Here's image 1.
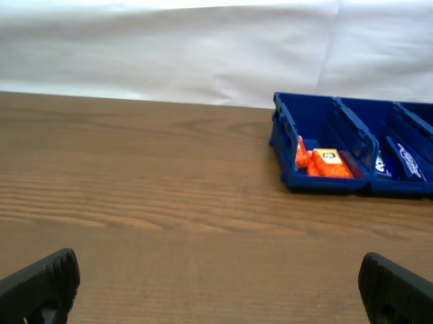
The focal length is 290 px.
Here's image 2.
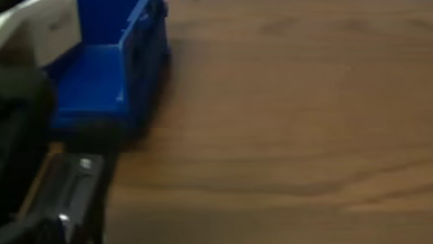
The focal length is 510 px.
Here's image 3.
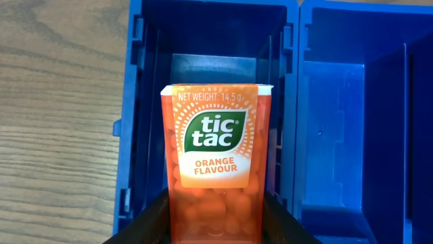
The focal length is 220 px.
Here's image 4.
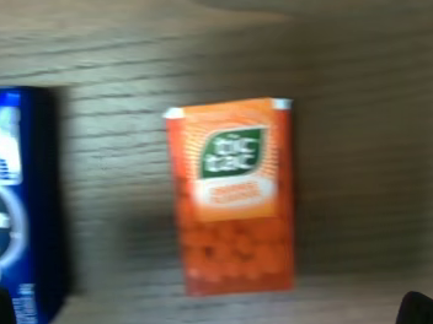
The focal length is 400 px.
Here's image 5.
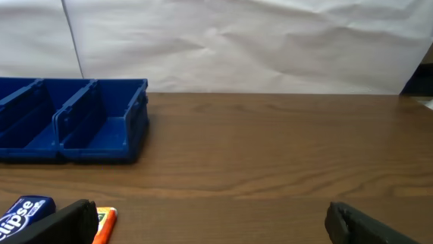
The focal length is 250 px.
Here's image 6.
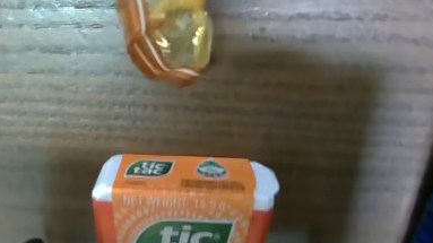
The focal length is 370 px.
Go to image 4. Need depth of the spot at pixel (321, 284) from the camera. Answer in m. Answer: 0.15m
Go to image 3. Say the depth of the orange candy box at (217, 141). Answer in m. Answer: 0.08m
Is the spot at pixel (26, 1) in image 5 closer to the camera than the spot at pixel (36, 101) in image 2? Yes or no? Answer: No
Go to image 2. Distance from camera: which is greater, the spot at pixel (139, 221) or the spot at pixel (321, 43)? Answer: The spot at pixel (321, 43)
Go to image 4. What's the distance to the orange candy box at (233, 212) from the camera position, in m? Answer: 0.13m
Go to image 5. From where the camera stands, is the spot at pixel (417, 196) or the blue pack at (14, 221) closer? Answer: The blue pack at (14, 221)
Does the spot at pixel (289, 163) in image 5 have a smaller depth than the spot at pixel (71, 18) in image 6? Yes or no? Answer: No
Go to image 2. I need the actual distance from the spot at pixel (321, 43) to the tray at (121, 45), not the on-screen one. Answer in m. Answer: 0.22m
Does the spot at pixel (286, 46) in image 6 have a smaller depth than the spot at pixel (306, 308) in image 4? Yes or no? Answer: Yes
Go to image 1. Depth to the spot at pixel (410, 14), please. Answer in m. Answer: 0.51m
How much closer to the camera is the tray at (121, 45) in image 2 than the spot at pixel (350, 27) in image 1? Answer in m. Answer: 0.16m
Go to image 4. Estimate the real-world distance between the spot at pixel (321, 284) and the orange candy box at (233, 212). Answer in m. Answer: 0.05m
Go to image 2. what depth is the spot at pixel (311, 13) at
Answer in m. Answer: 0.55m
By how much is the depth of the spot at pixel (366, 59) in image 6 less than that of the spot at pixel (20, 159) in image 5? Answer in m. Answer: 0.28m
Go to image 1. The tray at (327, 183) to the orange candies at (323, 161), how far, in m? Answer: 0.04m
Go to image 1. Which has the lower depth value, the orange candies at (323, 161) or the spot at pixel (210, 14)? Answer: The orange candies at (323, 161)
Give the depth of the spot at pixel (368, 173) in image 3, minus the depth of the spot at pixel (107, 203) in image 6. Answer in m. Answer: 0.12m
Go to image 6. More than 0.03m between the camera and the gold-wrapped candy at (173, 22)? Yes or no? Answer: Yes
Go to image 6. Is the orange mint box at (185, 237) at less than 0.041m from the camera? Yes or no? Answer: No
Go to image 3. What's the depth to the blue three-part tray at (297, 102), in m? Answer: 0.12m
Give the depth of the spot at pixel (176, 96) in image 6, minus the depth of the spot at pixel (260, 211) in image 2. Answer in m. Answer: -0.25m
